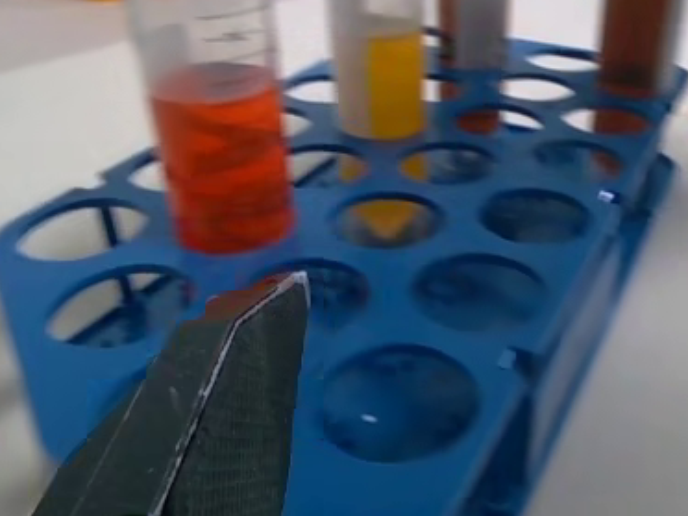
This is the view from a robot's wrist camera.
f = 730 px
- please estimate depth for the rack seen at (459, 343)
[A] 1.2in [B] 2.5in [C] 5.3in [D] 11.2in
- [C] 5.3in
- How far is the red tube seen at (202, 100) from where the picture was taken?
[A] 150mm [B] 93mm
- [A] 150mm
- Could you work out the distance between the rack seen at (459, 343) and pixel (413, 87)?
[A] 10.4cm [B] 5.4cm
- [A] 10.4cm
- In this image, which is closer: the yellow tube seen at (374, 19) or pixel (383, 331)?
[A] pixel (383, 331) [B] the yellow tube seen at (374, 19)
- [A] pixel (383, 331)
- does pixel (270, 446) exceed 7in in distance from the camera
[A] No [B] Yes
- [A] No
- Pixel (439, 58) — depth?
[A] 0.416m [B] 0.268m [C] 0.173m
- [B] 0.268m
